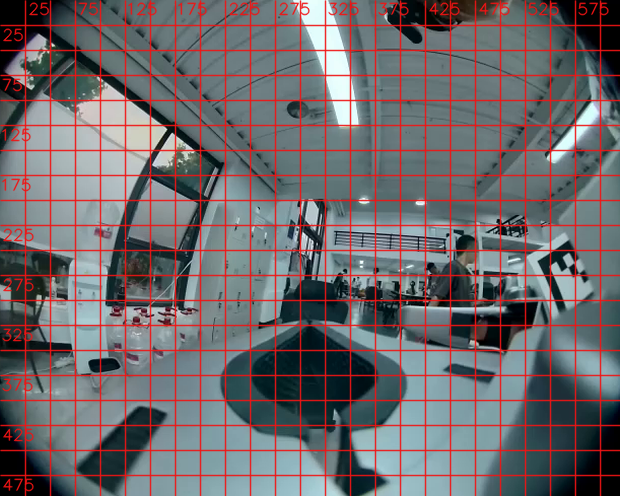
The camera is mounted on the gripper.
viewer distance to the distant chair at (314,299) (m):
1.18
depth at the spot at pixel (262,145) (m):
2.03
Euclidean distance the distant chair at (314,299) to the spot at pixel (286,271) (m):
1.69
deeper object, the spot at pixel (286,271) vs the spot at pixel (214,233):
spot at pixel (286,271)
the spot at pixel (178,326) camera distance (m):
1.20
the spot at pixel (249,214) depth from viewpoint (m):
1.87
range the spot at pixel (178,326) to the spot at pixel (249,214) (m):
1.55
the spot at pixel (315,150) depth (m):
2.03
